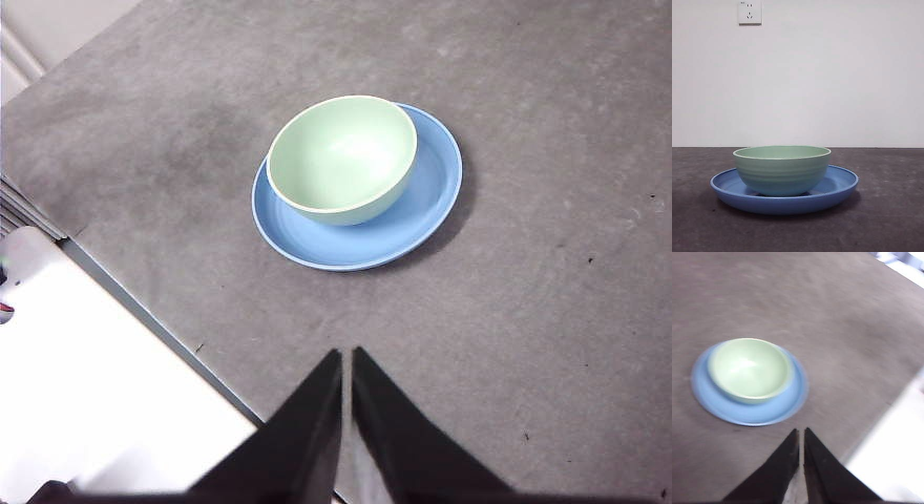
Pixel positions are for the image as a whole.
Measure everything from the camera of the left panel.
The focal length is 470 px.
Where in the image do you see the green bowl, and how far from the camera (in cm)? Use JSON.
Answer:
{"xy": [344, 157], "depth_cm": 46.6}

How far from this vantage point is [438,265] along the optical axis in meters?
0.40

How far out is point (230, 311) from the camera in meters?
0.42

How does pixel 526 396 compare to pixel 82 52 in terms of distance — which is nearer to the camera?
pixel 526 396

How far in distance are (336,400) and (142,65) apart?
0.69 meters

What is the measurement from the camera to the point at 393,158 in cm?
44.1

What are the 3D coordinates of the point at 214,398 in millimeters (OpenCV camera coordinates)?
(-103, 118, 379)

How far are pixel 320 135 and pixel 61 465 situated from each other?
357 millimetres

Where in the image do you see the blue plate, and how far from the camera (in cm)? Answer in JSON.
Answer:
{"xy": [431, 193], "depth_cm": 43.1}

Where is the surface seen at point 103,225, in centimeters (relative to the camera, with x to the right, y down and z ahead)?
(-25.9, -2.7, 51.1)

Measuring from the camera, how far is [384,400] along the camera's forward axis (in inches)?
3.65

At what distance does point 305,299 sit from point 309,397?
0.32m

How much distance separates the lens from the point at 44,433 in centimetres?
39.3

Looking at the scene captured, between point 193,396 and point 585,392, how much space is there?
0.961ft

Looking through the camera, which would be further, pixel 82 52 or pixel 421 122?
pixel 82 52

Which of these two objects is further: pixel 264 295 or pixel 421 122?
pixel 421 122

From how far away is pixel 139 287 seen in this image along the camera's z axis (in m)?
0.46

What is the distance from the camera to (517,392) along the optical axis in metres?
0.33

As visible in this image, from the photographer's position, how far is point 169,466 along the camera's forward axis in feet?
1.17
